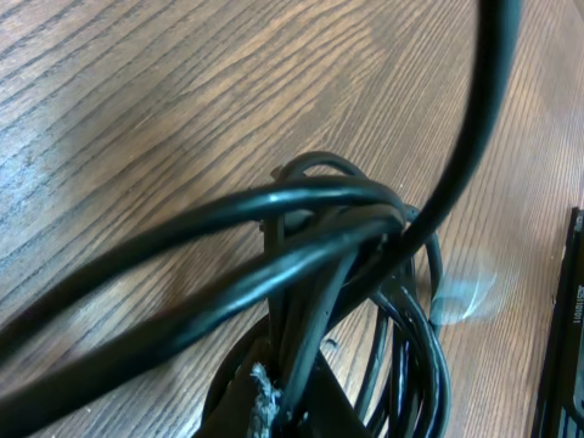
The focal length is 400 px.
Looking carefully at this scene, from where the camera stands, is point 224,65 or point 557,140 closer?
point 224,65

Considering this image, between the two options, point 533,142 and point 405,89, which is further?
point 533,142

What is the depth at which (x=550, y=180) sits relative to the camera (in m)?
0.446

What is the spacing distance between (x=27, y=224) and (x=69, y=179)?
24 mm

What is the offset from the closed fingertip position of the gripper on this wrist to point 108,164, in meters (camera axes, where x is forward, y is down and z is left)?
(0.078, -0.058, 0.080)

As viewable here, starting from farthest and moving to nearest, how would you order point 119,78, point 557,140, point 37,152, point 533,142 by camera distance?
point 557,140 → point 533,142 → point 119,78 → point 37,152

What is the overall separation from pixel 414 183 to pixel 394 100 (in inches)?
2.60

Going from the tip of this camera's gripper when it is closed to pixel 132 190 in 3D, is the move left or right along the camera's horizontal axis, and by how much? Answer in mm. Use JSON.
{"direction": "left", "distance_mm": 71}

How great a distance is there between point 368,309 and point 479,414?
13.3 cm

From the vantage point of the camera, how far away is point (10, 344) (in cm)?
13.9

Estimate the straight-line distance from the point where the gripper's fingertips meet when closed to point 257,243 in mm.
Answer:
115

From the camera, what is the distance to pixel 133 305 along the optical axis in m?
0.167

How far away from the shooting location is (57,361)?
14.8cm

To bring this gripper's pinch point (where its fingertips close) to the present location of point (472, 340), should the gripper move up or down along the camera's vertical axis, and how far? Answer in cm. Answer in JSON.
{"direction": "down", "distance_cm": 5.9}

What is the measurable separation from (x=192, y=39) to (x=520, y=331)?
345 mm

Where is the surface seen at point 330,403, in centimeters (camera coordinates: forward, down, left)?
(6.3, 3.0, -0.6)

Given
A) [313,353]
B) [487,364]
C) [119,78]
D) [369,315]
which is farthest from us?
[487,364]

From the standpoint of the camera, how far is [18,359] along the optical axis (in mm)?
141

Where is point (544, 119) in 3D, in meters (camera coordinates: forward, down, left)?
(0.470, -0.119, -0.304)

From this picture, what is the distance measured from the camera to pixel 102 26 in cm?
18.3

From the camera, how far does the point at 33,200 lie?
6.05 inches

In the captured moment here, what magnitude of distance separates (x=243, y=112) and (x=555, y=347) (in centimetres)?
34.6

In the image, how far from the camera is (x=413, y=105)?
317mm

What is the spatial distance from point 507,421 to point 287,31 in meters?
0.331

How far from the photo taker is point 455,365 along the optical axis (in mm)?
282

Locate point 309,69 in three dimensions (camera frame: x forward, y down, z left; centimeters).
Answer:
(25.6, -9.7, -1.1)

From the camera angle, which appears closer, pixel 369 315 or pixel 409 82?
pixel 369 315
